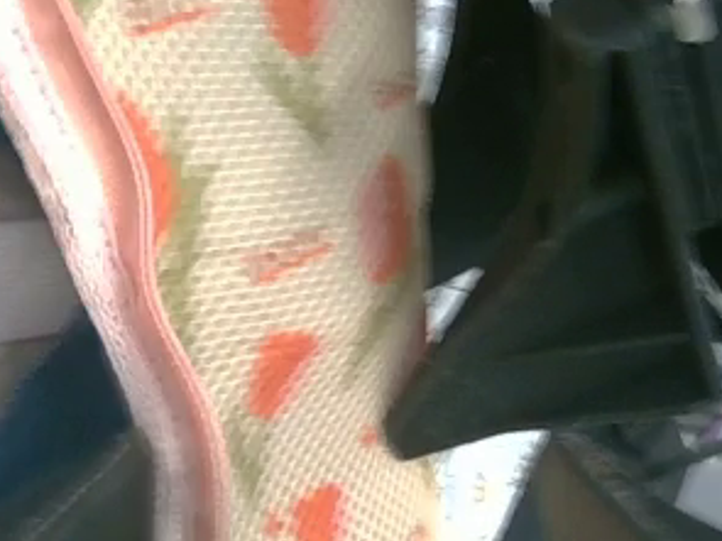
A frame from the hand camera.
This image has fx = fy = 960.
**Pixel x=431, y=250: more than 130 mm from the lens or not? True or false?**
True

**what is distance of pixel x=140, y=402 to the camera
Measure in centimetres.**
Close to 16.8 cm.

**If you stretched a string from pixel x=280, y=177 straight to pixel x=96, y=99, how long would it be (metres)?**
0.047 m or so.

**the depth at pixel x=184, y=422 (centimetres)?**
It's roughly 17.2 cm from the lens.

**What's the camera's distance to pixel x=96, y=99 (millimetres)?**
164 mm or so.

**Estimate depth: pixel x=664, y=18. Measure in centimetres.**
That's 16.5 cm.

